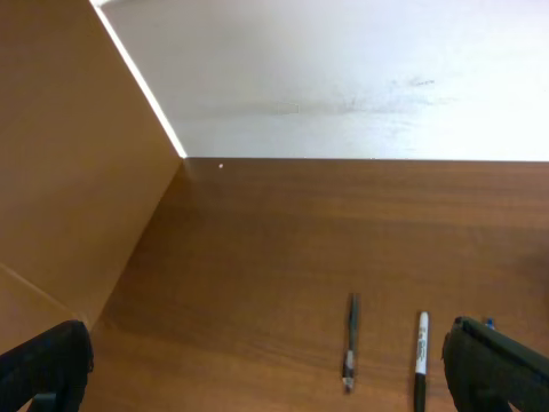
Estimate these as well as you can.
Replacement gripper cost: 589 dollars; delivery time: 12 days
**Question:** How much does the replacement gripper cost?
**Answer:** The replacement gripper costs 589 dollars.

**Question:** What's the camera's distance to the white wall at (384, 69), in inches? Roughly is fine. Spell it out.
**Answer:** twenty-three inches

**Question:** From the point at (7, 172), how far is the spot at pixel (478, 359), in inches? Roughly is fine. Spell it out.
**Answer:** twenty-three inches

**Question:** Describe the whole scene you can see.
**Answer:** Two slim, pen-like items lie on a brown, wood-look surface, one dark and one white and black. A pale surface runs along the top, and a plain brown panel slants down the left side. Dark gripper fingers show at the lower left and lower right.

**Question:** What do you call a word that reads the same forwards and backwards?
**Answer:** A palindrome

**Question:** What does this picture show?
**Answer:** It shows a view past a gripper's dark fingers of a couple of pen-like items on a brown surface, with a pale area beyond.

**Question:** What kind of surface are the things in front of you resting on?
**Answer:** They are resting on a brown surface that looks like wood.

